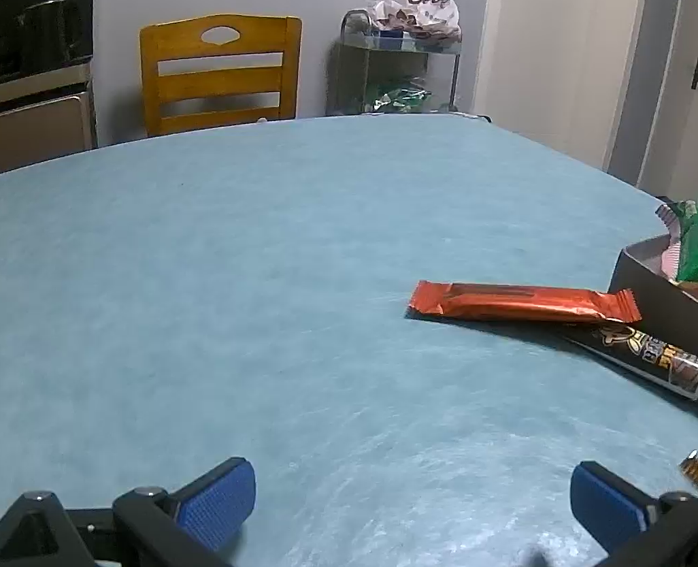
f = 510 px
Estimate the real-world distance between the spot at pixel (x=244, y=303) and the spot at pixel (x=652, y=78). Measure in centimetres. 266.4
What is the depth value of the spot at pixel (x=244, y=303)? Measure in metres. 0.275
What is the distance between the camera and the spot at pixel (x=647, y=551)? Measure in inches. 2.6
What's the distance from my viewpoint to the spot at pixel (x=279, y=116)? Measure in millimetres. 1329
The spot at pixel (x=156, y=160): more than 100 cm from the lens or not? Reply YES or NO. NO
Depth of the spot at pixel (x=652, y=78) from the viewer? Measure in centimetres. 210.0
